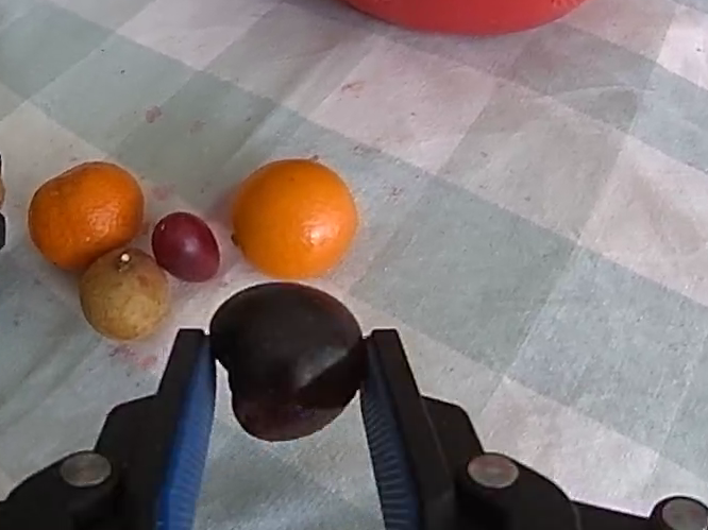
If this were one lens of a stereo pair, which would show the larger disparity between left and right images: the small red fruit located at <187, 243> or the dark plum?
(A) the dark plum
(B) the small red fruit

(A)

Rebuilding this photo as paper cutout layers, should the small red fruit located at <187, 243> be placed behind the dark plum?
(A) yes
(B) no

(A)

